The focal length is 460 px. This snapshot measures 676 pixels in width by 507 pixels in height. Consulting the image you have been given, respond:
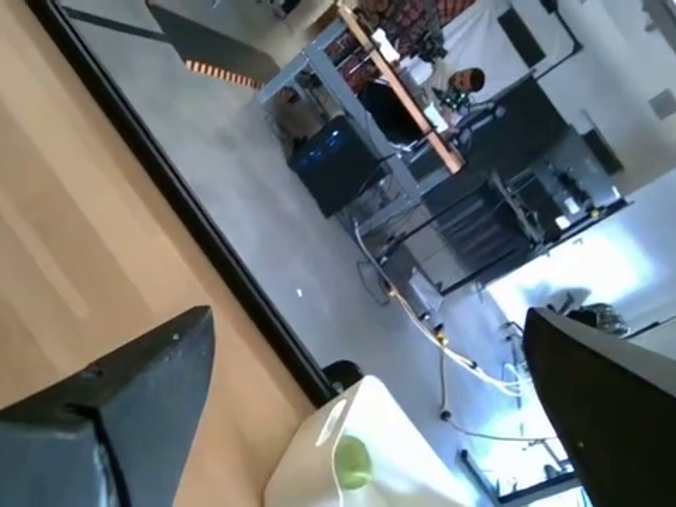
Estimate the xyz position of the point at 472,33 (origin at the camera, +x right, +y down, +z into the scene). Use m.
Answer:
(1.163, -1.906, 3.931)

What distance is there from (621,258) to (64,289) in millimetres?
4707

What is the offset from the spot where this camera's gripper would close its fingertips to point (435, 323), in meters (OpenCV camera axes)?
(0.699, 0.487, 3.211)

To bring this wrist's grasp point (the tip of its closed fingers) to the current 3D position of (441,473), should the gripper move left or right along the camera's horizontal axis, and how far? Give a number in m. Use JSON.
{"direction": "right", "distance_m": 0.091}

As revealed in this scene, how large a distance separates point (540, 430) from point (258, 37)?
13.562 feet

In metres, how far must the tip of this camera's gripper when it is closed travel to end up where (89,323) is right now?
0.286

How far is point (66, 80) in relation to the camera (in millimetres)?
444

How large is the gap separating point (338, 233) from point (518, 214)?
3.701 feet

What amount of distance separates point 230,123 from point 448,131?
1364 mm

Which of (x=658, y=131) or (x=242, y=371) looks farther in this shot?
(x=658, y=131)

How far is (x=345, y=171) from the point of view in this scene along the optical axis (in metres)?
2.979

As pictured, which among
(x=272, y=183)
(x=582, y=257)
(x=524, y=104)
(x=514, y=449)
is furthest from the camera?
(x=582, y=257)

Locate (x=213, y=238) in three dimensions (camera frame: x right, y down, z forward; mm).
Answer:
(-126, -15, 463)

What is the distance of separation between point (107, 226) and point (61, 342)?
0.119 meters

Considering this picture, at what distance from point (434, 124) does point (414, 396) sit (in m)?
1.647

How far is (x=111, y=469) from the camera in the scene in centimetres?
6.1

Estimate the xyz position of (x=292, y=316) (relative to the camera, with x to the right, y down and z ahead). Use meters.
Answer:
(-0.204, 0.279, 2.041)

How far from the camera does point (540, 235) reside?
2.796 meters

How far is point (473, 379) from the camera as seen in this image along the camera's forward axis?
3.311 meters

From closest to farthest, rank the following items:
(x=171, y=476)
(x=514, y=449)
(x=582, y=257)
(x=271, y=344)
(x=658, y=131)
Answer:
(x=171, y=476) < (x=271, y=344) < (x=514, y=449) < (x=658, y=131) < (x=582, y=257)

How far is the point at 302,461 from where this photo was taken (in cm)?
35.3

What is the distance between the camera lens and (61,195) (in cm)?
36.6

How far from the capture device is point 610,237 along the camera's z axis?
4114 millimetres

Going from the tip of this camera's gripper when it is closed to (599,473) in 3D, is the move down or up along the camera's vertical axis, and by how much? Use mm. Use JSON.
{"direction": "down", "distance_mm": 24}

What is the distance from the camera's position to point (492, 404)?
130.96 inches

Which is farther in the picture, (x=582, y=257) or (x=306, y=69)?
(x=582, y=257)

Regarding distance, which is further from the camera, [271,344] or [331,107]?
[331,107]
